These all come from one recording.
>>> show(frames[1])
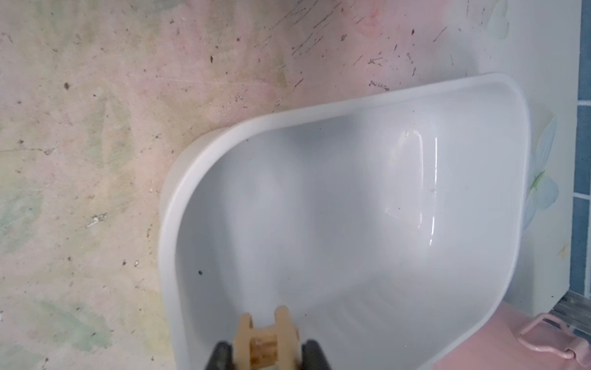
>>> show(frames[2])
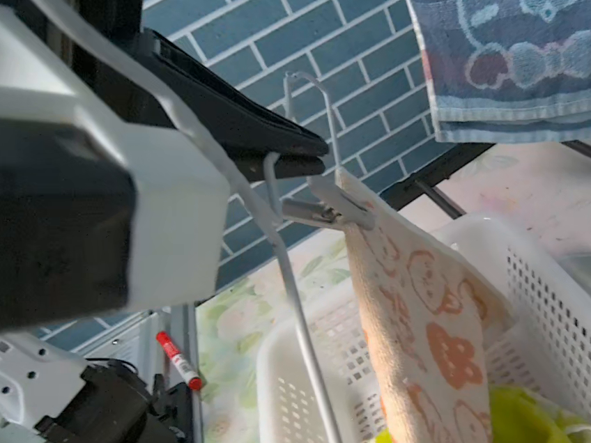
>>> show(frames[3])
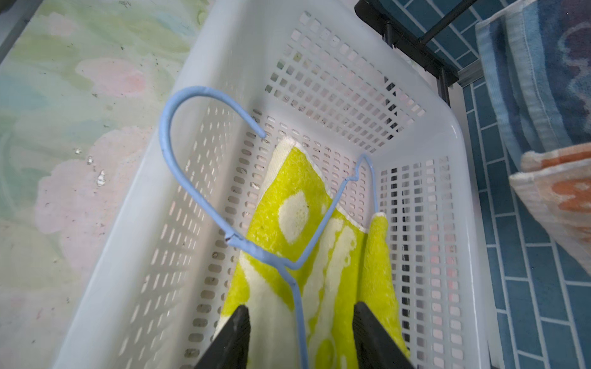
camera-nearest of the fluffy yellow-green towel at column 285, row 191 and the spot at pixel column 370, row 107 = the fluffy yellow-green towel at column 285, row 191
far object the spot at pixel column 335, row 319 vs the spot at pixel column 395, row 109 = the spot at pixel column 395, row 109
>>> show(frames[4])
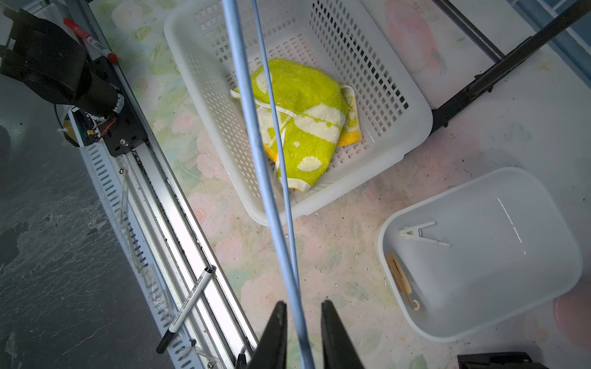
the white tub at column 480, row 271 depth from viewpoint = 32.5 cm
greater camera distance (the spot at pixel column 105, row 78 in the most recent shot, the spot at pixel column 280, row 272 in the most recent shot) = the spot at pixel column 105, row 78 in the most recent shot
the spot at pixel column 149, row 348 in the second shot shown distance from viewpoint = 75.1 cm
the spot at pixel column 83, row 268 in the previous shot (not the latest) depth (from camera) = 14.2 cm
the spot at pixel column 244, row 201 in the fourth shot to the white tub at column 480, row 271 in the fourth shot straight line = 37.3 cm
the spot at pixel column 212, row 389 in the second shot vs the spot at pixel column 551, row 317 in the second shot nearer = the spot at pixel column 551, row 317 in the second shot
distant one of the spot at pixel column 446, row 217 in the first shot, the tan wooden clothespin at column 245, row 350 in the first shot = the spot at pixel column 446, row 217 in the first shot
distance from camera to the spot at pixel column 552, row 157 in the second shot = 59.5 cm
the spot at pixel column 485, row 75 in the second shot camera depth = 43.9 cm
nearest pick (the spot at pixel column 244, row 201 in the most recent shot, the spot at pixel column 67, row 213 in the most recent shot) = the spot at pixel column 244, row 201 in the most recent shot
